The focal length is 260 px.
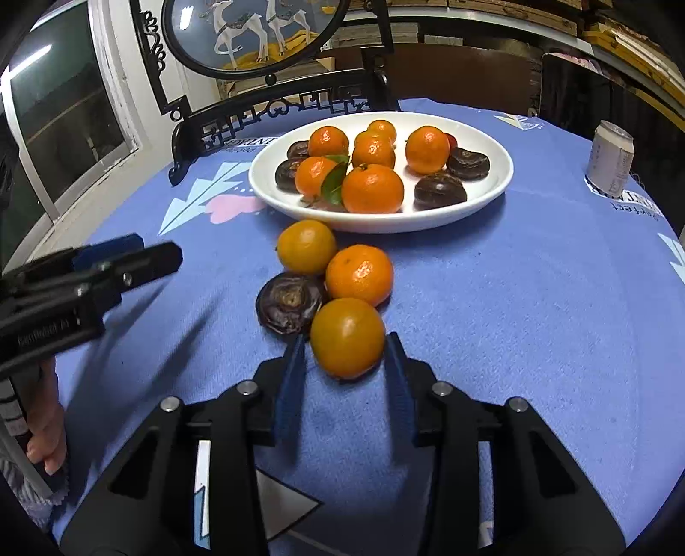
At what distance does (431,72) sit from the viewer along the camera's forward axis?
30.52 inches

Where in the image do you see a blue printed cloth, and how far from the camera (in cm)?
[513,321], 12.9 cm

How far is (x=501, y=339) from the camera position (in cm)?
12.4

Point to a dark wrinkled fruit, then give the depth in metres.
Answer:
(289, 301), 0.138 metres

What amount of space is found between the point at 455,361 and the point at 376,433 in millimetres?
55

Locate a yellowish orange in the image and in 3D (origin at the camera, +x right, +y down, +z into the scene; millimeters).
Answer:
(306,246), at (-21, -15, 151)

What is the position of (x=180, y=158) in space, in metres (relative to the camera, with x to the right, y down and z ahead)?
(-0.275, -0.191, 0.352)

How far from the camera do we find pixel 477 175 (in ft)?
0.681

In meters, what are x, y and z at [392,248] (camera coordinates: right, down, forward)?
(0.035, -0.016, 0.182)

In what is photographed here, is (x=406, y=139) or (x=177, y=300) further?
(x=406, y=139)

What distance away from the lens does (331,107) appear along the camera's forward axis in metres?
0.377

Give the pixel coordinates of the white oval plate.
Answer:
(492,188)

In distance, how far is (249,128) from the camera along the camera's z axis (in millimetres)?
400

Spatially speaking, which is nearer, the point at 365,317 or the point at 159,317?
the point at 365,317

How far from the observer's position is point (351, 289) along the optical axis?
0.440 feet

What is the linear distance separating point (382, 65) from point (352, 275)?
1.290ft

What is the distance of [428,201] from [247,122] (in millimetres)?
360

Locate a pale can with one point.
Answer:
[610,160]

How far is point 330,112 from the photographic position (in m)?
0.387

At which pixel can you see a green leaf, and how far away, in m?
(334, 183), 0.188 m

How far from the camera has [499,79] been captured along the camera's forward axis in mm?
657

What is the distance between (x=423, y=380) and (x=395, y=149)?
0.268 metres

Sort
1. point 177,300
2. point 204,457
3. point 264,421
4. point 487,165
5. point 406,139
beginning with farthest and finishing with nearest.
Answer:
point 406,139 → point 487,165 → point 177,300 → point 204,457 → point 264,421
